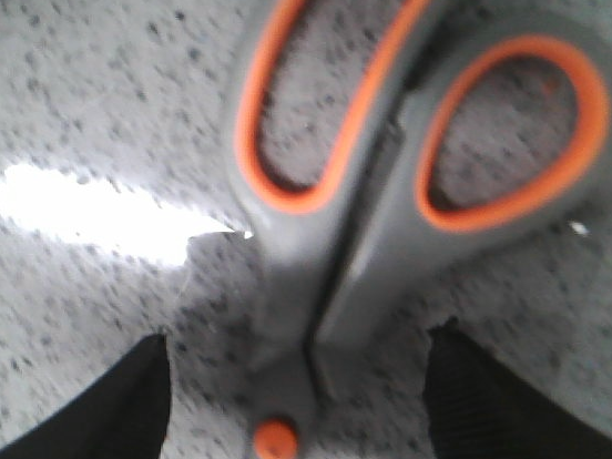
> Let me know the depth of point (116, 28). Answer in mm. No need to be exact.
124 mm
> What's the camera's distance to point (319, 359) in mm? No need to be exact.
128 mm
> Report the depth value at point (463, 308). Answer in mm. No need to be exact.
132 mm
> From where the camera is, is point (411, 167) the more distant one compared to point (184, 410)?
no
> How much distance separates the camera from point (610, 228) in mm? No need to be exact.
128 mm
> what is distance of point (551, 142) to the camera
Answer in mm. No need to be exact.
125 mm
